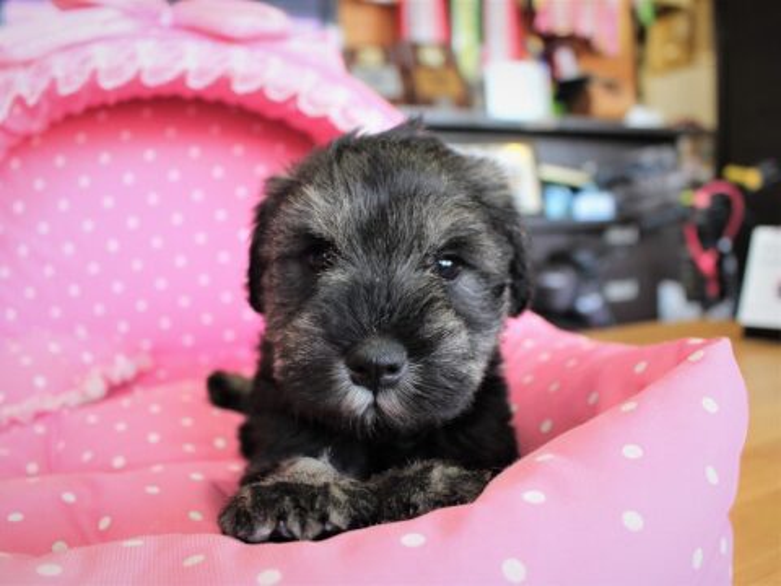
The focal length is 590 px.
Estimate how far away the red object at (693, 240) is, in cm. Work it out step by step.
Endpoints: (737, 185), (705, 294)
True size ≈ 16.8 cm
Apparent size = sqrt((737 - 705)^2 + (294 - 185)^2) = 114 px
Depth = focal length * true size / apparent size = 590 * 16.8 / 114 = 86.9 cm
